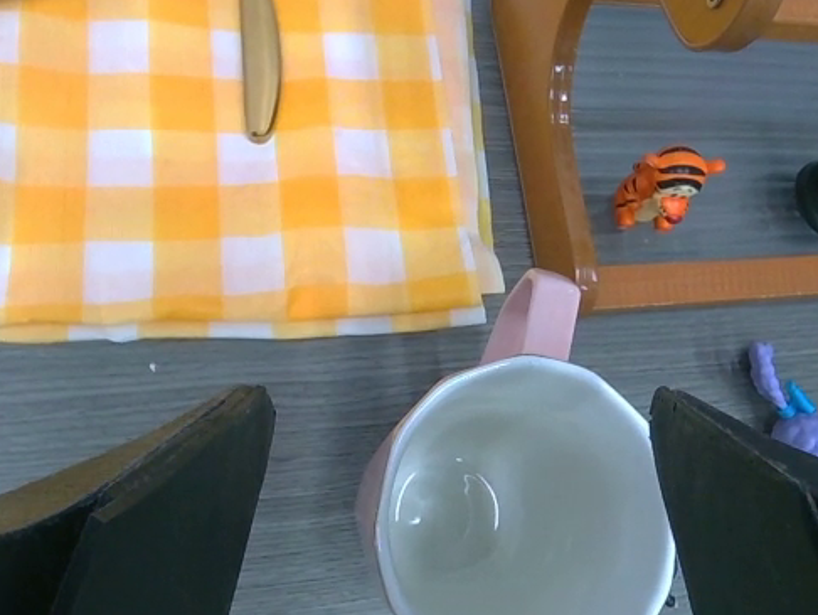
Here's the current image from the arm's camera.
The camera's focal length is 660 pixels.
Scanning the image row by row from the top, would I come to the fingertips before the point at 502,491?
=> Yes.
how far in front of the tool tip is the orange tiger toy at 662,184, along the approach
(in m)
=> The fingertips would draw even with the orange tiger toy at 662,184 after a forward move of 0.131 m.
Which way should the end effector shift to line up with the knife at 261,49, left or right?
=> The lateral correction needed for the knife at 261,49 is to the left.
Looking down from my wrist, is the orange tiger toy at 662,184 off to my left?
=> No
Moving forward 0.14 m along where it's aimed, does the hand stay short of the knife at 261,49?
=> Yes
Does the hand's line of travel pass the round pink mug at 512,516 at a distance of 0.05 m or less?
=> No
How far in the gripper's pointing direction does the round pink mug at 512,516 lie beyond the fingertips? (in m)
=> Along the tool axis, the round pink mug at 512,516 sits beyond the tool tip by 0.024 m.
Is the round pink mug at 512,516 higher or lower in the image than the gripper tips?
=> The round pink mug at 512,516 is lower in the image.
